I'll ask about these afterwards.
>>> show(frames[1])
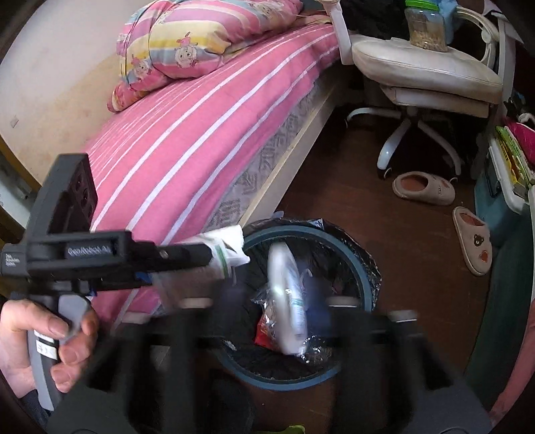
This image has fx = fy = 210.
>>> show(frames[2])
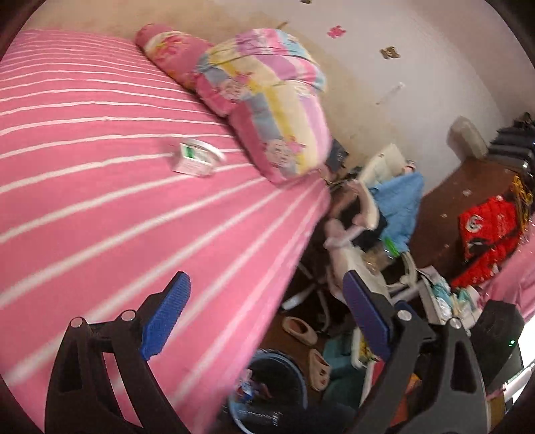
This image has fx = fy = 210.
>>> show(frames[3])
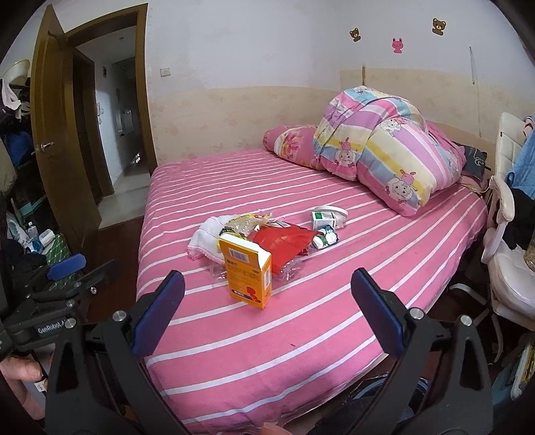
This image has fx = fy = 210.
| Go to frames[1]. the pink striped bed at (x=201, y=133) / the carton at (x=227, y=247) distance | 26.3 cm |
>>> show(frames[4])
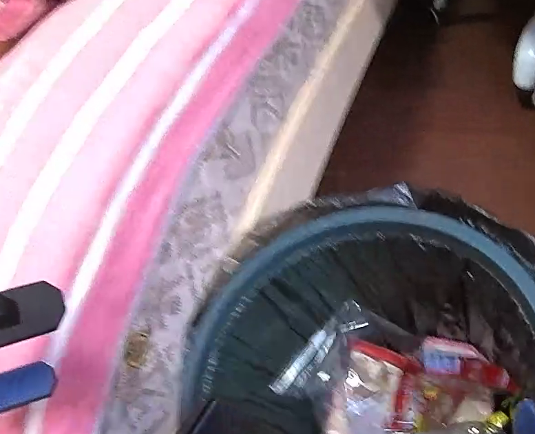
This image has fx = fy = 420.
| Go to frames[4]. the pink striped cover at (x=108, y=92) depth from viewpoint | 33.2 cm |
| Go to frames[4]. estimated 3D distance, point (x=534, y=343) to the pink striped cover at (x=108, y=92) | 36.6 cm |
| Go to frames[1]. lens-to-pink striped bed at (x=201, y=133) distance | 34.8 cm |
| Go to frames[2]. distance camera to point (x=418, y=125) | 129.1 cm |
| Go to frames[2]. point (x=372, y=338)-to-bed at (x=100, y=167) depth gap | 16.3 cm |
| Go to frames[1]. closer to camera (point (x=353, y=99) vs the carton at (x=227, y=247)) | The carton at (x=227, y=247) |
